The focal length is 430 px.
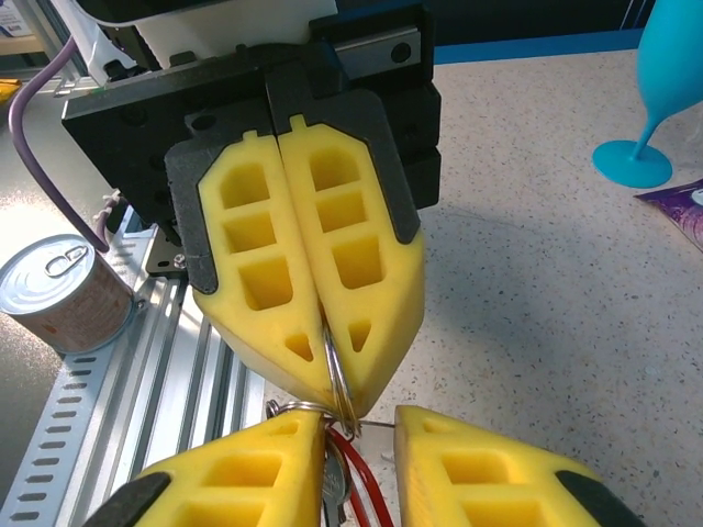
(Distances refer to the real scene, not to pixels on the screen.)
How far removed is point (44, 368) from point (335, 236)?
1.175 ft

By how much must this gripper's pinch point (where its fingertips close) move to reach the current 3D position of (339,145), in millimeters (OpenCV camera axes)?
(-4, -63, 5)

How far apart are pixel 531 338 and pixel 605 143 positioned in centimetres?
26.6

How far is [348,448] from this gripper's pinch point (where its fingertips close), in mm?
6

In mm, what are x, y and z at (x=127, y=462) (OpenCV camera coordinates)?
(-154, 134, 292)

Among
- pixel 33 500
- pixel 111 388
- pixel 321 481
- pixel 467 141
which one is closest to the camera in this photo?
pixel 321 481

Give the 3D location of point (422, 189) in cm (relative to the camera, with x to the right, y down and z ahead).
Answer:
(2.5, -2.8, 15.3)

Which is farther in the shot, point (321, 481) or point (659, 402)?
point (659, 402)

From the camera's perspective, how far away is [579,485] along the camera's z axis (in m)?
0.060

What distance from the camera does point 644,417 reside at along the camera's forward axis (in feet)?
0.939

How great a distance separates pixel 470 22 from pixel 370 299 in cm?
66.5

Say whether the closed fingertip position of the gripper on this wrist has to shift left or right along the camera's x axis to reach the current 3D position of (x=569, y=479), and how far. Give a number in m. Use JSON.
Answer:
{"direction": "right", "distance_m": 0.030}

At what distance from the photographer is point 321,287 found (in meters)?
0.090

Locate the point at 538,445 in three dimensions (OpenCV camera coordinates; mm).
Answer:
(122, 117, 281)

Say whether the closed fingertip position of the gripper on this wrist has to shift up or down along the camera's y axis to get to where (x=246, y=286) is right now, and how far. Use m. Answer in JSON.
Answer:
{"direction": "up", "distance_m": 0.031}

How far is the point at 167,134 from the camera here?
0.114 metres

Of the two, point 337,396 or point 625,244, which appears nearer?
point 337,396

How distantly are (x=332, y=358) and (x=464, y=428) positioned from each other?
0.091ft

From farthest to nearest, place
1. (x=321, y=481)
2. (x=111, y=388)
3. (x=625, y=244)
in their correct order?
(x=625, y=244), (x=111, y=388), (x=321, y=481)

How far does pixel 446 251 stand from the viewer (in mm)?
386

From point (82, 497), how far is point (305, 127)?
1.003 ft

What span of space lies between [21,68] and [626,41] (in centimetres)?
90.5

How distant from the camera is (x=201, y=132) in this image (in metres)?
0.104

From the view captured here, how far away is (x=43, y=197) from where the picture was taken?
47.5cm

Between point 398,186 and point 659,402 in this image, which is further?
point 659,402

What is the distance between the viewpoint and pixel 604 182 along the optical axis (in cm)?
42.6

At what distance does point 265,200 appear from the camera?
10.3 cm
